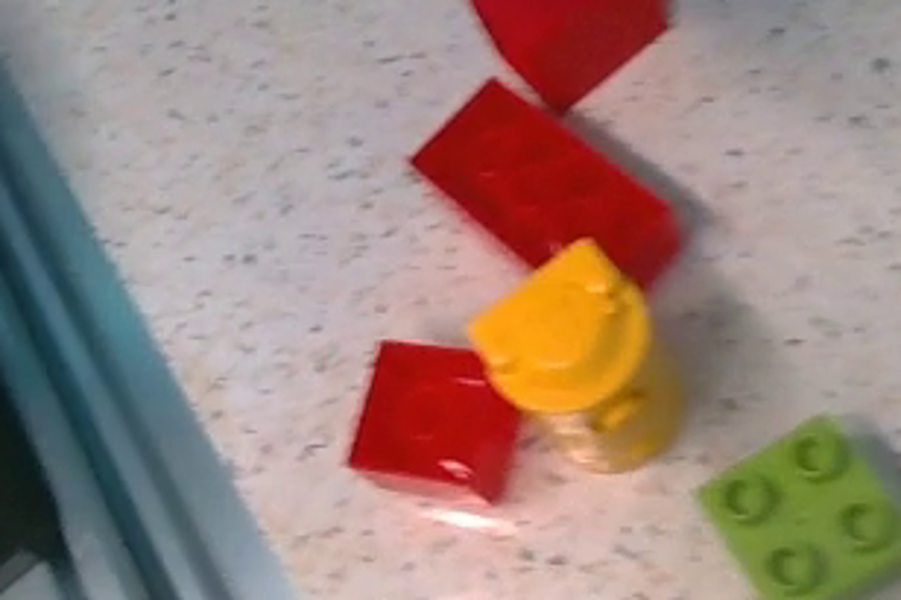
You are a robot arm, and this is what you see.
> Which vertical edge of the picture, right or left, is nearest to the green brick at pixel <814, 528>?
right
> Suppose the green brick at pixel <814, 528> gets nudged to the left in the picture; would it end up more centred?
yes
